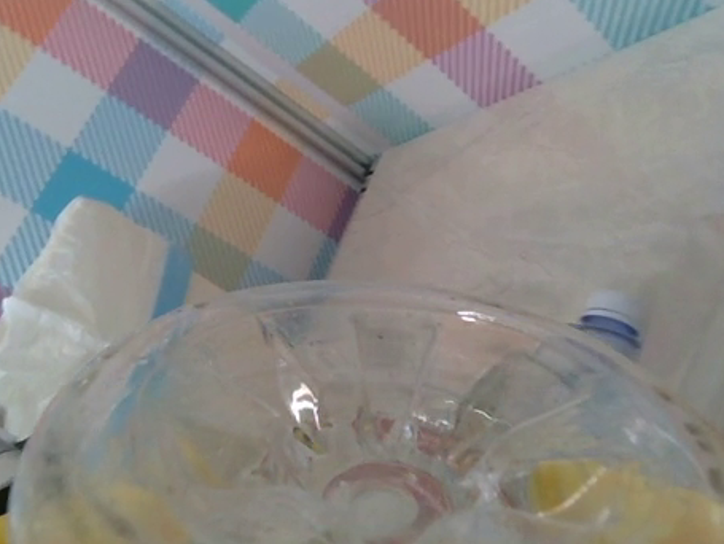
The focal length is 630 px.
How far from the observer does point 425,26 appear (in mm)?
643

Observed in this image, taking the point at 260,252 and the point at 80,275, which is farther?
the point at 260,252

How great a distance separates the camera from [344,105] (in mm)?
826

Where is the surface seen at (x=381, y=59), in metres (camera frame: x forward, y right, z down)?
(0.716, 0.022, -0.245)

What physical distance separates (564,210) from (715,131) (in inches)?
4.76

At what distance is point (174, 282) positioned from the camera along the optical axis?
522 millimetres

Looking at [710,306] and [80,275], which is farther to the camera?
[80,275]

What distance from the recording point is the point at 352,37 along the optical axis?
0.700 m

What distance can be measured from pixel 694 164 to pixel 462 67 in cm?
31.3

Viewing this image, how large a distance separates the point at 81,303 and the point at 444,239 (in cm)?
34.2

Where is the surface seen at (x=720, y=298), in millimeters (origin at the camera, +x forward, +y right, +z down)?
(296, 168, 12)

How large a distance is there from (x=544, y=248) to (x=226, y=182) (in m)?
0.476

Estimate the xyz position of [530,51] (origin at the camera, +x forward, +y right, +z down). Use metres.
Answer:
(0.618, 0.167, -0.218)

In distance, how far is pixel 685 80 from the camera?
1.553 feet

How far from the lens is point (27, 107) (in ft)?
2.308

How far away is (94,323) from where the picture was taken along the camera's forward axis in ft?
1.469

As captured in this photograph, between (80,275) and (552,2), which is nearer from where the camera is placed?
(80,275)

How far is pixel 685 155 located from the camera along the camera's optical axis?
0.437 meters

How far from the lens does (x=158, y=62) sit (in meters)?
0.794

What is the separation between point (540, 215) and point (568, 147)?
0.069 meters

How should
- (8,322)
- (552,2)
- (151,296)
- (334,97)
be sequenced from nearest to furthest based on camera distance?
(8,322)
(151,296)
(552,2)
(334,97)

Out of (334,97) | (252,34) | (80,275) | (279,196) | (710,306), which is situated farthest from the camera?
(279,196)

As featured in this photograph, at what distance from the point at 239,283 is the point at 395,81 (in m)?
0.327
